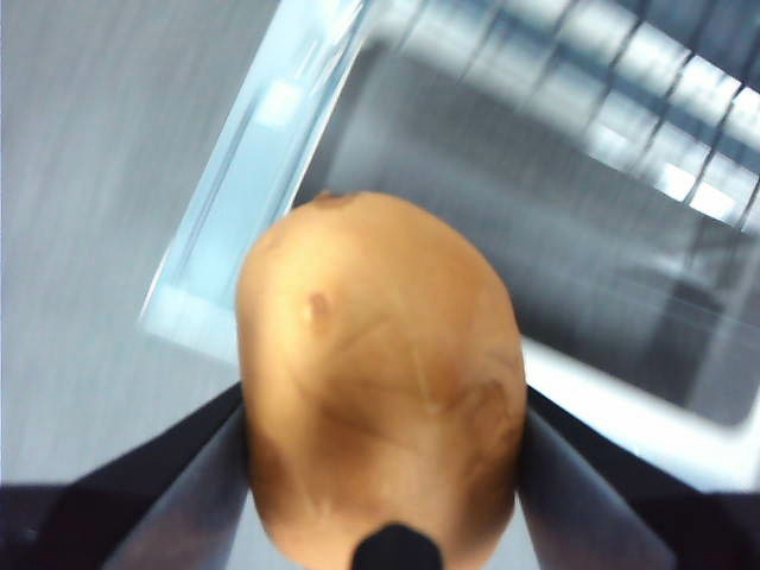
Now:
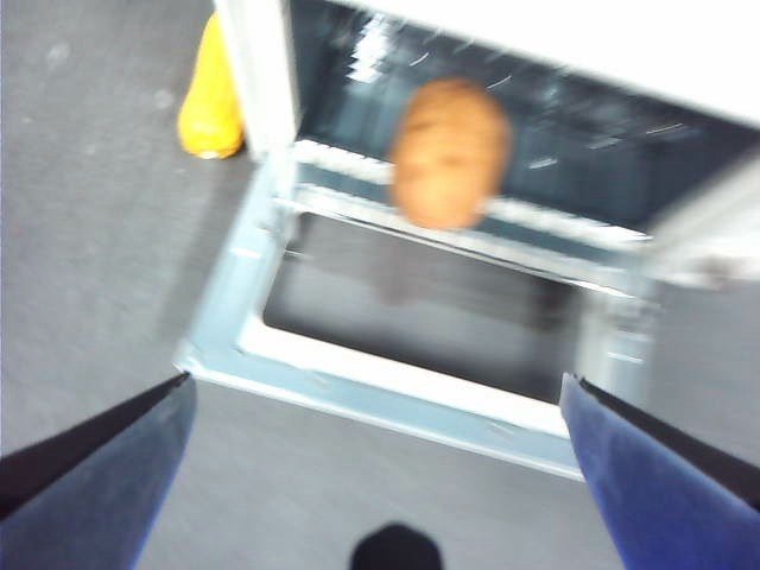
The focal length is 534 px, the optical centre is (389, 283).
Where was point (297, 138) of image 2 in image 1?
out of view
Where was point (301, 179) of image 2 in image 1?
out of view
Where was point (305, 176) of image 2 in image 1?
out of view
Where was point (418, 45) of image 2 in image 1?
out of view
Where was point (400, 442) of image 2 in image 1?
hidden
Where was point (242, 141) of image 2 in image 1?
out of view
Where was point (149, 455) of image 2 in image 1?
on the gripper
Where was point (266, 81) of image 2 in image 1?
out of view
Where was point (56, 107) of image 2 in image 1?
out of view
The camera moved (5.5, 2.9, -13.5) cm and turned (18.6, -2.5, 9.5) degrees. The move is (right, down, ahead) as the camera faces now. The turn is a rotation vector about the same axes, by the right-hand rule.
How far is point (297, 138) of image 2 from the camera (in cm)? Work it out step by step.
Match in image 1: out of view, so can't triangulate
Depth by eye ≈ 34.4 cm
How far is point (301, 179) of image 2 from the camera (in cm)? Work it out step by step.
Match in image 1: out of view, so can't triangulate
Depth by eye ≈ 37.4 cm
